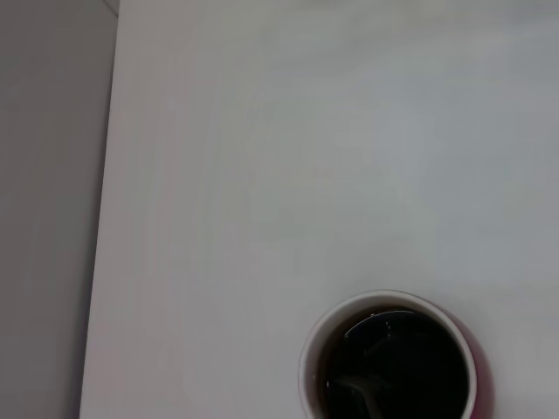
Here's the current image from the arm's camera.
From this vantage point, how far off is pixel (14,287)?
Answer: Depth: 364 mm.
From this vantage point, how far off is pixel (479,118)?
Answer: Depth: 356 mm.
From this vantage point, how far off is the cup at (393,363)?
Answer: Depth: 308 mm.
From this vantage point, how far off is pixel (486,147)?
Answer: Depth: 347 mm.
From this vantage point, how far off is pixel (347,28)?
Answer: Depth: 423 mm.
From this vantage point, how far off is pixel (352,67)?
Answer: Depth: 408 mm.
